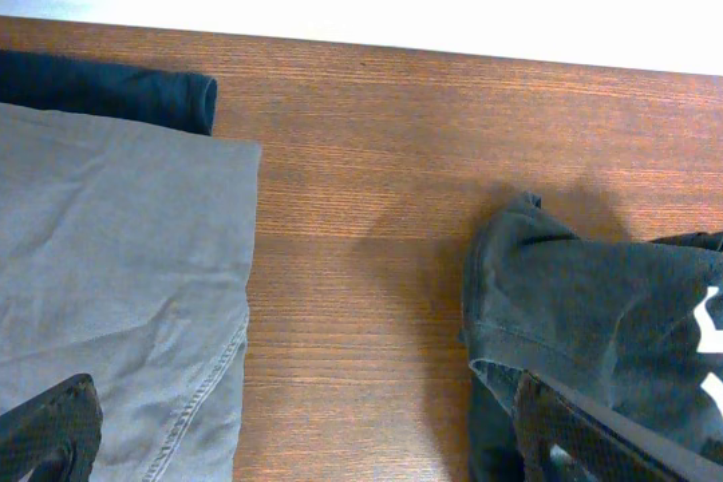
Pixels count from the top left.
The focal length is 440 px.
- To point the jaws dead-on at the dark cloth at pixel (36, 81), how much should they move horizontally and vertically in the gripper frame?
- left 7.0 inches; up 1.7 inches
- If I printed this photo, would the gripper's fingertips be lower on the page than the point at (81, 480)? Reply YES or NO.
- NO
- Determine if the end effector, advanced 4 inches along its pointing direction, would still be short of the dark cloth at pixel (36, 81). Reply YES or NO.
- YES
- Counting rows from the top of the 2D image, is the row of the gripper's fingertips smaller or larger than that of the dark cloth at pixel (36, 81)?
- larger
